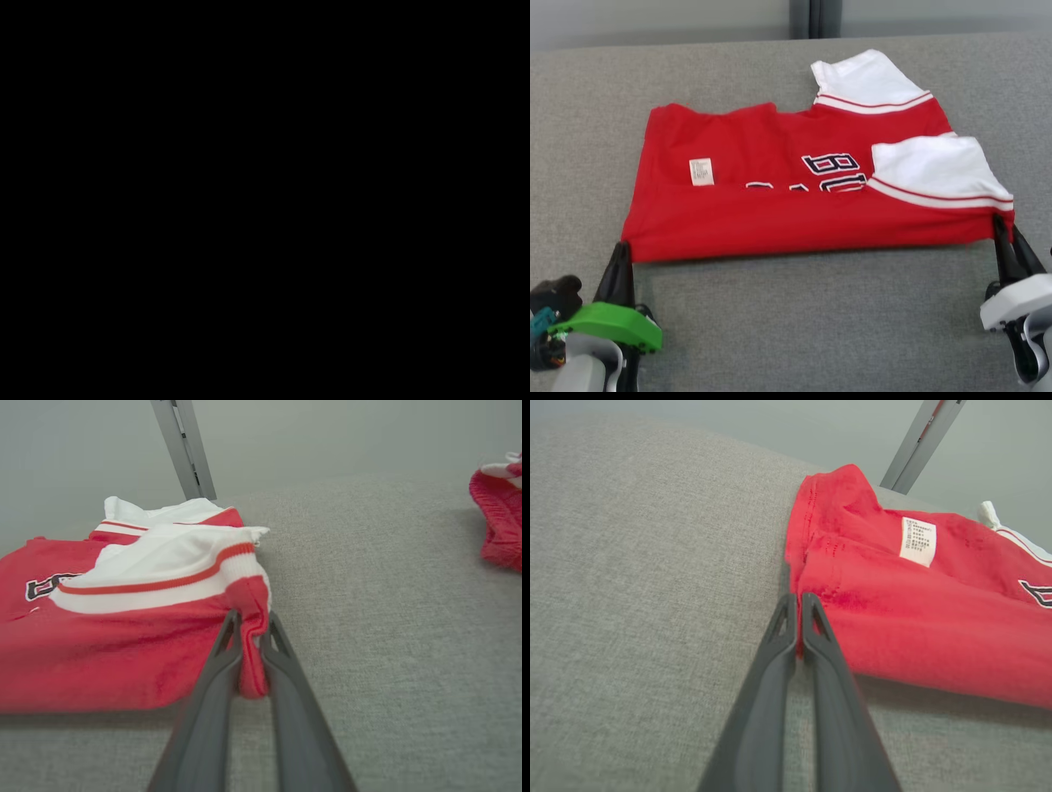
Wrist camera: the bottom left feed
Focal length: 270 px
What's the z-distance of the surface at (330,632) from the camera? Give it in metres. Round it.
about 0.16 metres
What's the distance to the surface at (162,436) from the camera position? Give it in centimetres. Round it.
about 54 centimetres
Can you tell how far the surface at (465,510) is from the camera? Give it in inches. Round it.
about 9 inches
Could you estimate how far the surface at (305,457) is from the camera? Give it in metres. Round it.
about 0.58 metres
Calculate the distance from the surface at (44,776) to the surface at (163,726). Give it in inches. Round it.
about 3 inches
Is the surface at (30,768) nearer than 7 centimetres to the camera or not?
no
